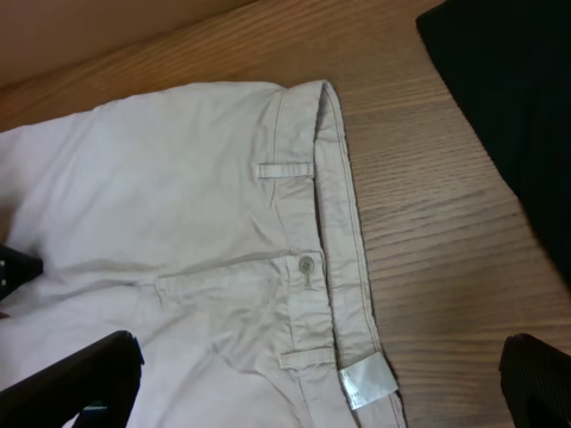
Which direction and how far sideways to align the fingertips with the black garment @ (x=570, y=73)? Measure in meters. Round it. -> right by 0.21 meters
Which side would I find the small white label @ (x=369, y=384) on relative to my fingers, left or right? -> right
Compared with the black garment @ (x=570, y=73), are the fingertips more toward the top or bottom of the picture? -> bottom
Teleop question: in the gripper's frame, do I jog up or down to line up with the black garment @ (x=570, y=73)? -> up
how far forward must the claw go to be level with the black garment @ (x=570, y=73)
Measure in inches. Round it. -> about 11 inches
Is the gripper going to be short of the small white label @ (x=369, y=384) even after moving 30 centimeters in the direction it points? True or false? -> false
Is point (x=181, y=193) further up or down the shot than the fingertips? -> up
